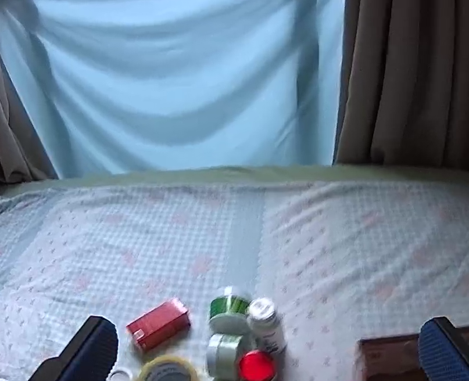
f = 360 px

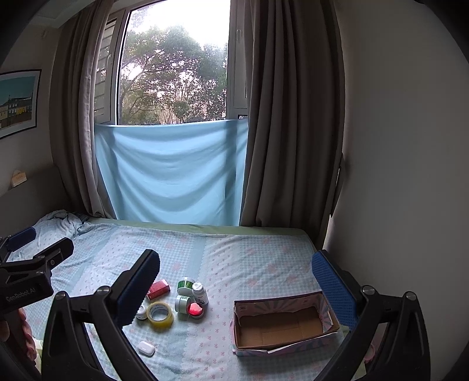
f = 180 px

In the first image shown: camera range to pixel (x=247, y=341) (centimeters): 53.9
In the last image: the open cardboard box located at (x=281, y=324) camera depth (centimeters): 50.9
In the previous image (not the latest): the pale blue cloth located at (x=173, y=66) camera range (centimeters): 108.1
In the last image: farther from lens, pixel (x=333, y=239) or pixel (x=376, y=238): pixel (x=333, y=239)
